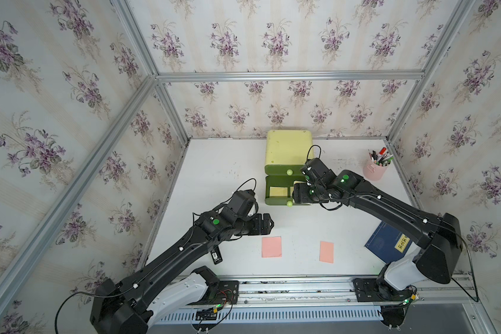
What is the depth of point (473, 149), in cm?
78.4
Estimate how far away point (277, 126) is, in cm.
122.0
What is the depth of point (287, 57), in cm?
93.1
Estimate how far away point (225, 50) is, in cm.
90.3
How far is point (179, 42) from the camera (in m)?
0.873
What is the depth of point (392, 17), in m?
0.827
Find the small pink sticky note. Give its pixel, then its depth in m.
(326, 248), 0.854 m
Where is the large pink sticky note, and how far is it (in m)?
(271, 247), 0.847 m
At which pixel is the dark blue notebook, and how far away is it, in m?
(382, 243), 0.847 m
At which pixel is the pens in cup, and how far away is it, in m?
(382, 158), 1.015 m
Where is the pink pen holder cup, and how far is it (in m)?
(371, 171), 0.998 m
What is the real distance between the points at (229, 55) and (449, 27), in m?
0.867
